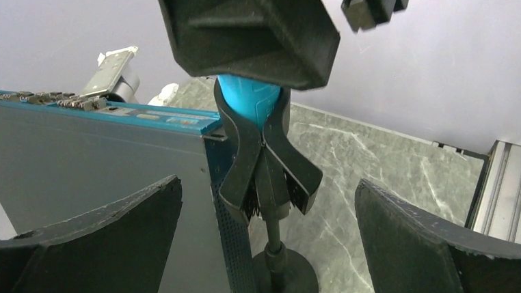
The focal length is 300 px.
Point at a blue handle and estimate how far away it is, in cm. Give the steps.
Position in the image: (249, 95)
Opposite edges: (224, 96), (273, 108)
Apparent size = √((273 - 224)² + (108 - 96)²) = 50 px
Physical size ≈ 2.8 cm
Depth = focal length × physical size / apparent size = 300 × 2.8 / 50 = 16.8 cm
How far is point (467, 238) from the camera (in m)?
0.08
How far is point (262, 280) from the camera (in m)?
0.40
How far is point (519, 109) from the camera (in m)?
0.44
